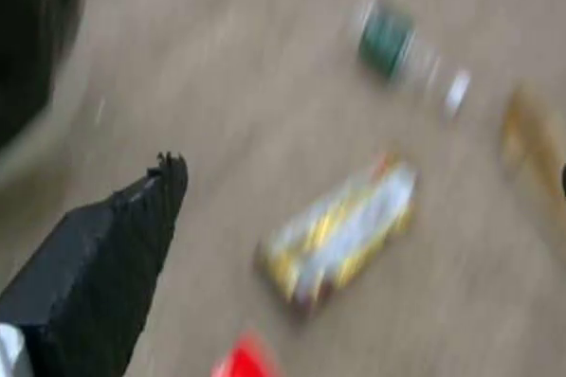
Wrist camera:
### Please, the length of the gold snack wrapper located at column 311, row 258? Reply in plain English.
The overall length of the gold snack wrapper located at column 311, row 258 works out to 17.5 centimeters.

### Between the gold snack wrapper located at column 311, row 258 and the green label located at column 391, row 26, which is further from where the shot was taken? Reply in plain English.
Of the green label located at column 391, row 26 and the gold snack wrapper located at column 311, row 258, the more remote from the camera is the green label.

